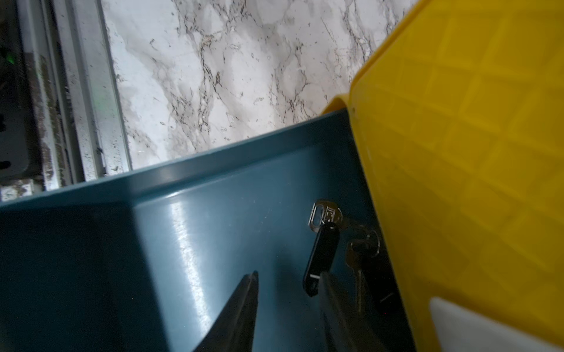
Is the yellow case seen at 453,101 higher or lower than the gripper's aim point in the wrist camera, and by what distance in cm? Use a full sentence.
Relative to where the jaws point in the wrist view, the yellow case seen at 453,101 is 8.0 centimetres up.
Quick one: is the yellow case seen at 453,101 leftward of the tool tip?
Nope.
